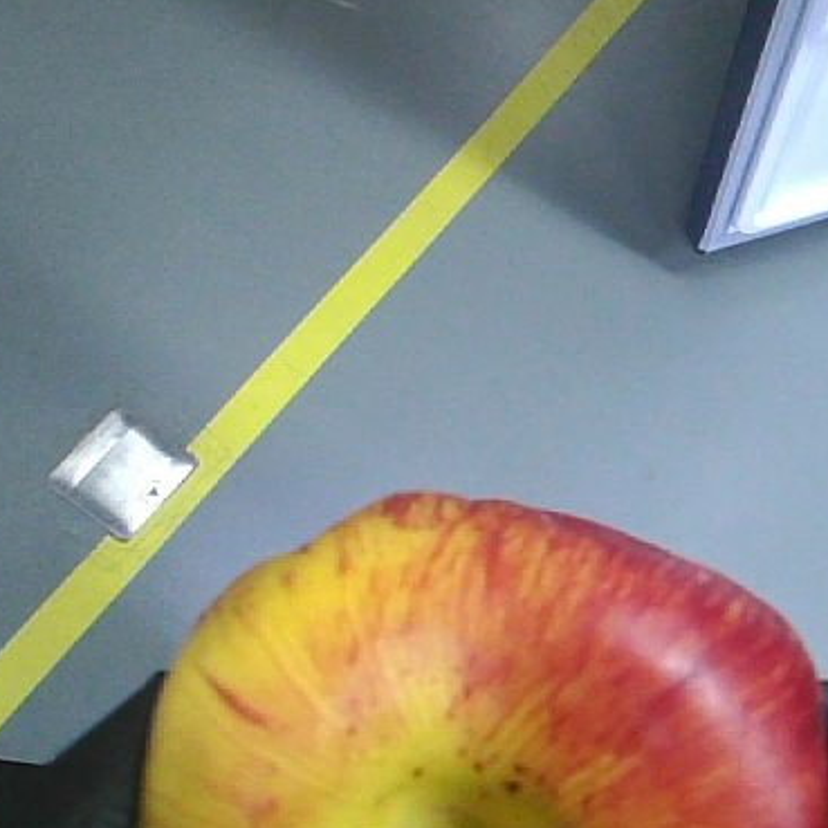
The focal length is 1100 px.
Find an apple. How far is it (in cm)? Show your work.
Location: (488, 775)
Endpoints: (144, 774), (826, 774)
Size in pixels = 826 - 144 = 682 px
Actual size ≈ 6.1 cm
Depth = focal length × actual size / size in pixels = 1100 × 6.1 / 682 = 9.8 cm
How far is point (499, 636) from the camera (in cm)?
9.7
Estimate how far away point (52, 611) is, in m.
1.123
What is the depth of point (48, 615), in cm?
112.2
